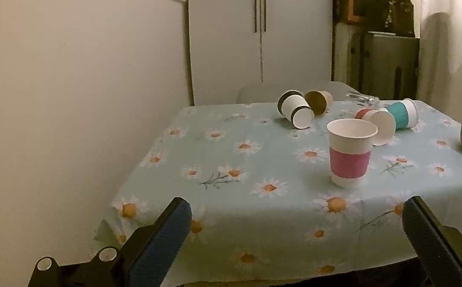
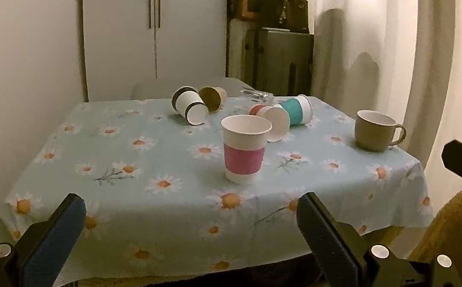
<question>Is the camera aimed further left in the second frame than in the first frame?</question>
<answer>no</answer>
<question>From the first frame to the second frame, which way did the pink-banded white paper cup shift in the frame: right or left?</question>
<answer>left</answer>
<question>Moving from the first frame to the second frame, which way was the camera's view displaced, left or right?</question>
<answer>right</answer>
